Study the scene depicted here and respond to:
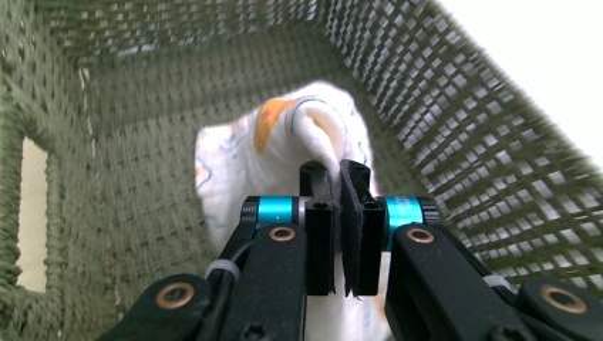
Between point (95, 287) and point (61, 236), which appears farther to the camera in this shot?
point (95, 287)

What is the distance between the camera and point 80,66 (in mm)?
279

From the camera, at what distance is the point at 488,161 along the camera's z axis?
0.654 ft

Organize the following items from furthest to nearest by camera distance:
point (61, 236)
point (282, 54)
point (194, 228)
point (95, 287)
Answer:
point (282, 54) > point (194, 228) > point (95, 287) > point (61, 236)

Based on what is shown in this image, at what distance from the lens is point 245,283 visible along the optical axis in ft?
0.184

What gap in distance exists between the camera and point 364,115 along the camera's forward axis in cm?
29.3

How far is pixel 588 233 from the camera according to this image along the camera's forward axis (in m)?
0.159

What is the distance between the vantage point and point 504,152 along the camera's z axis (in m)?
0.187

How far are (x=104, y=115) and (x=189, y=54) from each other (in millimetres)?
98

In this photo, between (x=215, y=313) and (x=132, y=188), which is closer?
(x=215, y=313)

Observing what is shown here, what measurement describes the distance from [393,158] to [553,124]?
126 millimetres

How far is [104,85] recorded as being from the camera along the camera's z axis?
0.276m

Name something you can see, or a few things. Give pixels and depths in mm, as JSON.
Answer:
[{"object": "basket", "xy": [455, 121], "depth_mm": 213}]

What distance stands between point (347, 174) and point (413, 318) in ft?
0.152

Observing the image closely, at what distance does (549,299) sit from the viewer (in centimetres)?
5.3

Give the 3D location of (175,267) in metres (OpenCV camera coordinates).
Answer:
(-0.087, 0.067, 0.213)

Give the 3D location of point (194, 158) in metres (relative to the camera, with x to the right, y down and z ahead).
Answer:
(-0.088, -0.010, 0.252)

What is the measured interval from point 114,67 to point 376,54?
0.790 feet
